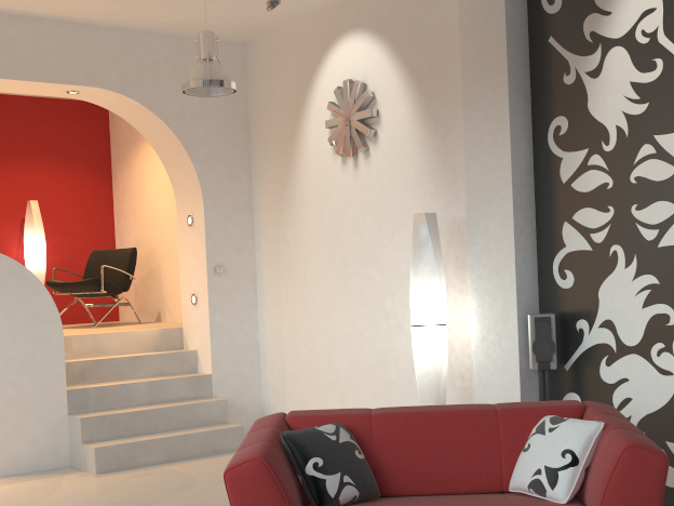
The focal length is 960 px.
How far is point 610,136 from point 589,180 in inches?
11.1

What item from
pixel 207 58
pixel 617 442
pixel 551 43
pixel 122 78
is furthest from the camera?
pixel 122 78

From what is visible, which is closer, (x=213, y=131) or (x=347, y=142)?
(x=347, y=142)

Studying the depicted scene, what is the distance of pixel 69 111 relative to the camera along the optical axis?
10.8m

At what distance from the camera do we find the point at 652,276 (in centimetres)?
530

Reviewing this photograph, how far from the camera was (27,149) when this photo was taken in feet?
34.4

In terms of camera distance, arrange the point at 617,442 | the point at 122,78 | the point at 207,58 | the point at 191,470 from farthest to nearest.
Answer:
the point at 122,78, the point at 191,470, the point at 207,58, the point at 617,442

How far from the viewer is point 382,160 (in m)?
7.15

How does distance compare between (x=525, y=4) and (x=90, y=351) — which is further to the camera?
(x=90, y=351)

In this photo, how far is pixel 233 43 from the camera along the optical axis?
859 centimetres

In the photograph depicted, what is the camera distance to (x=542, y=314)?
226 inches

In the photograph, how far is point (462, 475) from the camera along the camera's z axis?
4.37 m

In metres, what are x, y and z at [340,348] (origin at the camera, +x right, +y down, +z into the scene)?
(0.03, 0.76, 7.62)

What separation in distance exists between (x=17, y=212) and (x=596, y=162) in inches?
271

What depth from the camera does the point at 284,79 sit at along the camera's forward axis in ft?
26.8

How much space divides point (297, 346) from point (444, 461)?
381 cm

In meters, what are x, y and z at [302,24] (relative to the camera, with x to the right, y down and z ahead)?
(-0.28, -1.86, 7.94)

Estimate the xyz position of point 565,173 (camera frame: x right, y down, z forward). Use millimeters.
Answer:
(1375, -476, 5785)

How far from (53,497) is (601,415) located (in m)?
3.82

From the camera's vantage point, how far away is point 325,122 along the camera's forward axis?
7.62 metres

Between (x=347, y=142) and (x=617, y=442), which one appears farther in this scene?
(x=347, y=142)

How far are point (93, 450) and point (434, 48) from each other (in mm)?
3839

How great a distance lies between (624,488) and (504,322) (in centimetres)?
225
